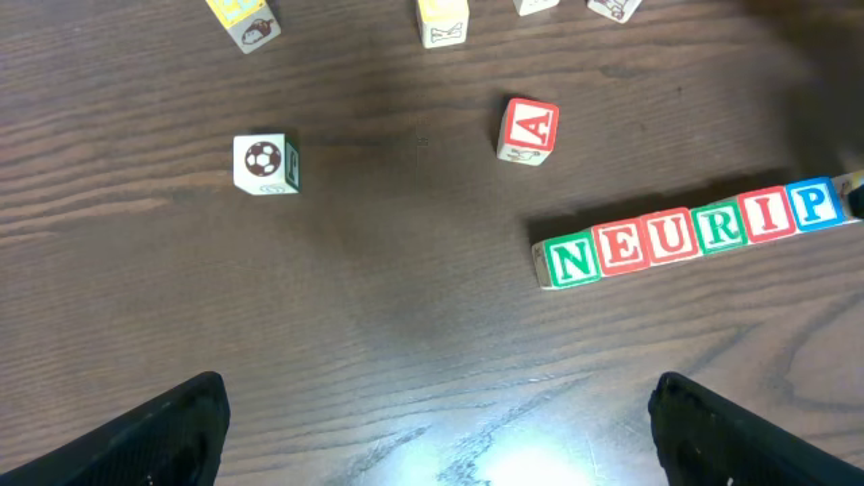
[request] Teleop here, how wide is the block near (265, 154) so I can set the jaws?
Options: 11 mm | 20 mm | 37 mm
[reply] 37 mm
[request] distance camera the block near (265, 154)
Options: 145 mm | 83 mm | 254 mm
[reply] 254 mm
